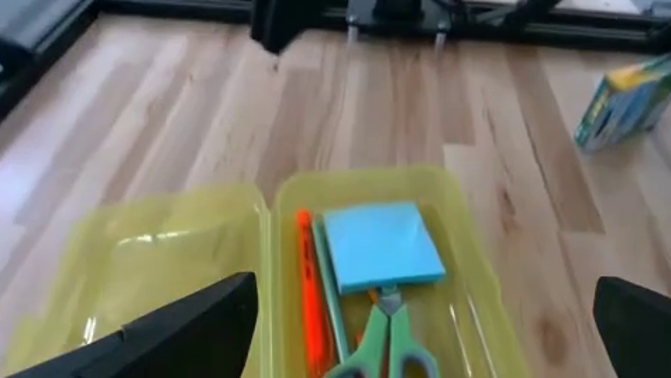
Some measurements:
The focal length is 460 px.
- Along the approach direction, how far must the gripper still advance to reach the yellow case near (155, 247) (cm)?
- About 21.3 cm.
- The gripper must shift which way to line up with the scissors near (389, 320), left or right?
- Left.
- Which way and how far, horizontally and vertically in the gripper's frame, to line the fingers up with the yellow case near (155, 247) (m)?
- 0.189 m to the left, 0.081 m down.
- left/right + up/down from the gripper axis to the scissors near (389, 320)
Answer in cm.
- 1.4 cm to the left, 10.8 cm down.
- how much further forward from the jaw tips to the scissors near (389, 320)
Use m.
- About 0.159 m.
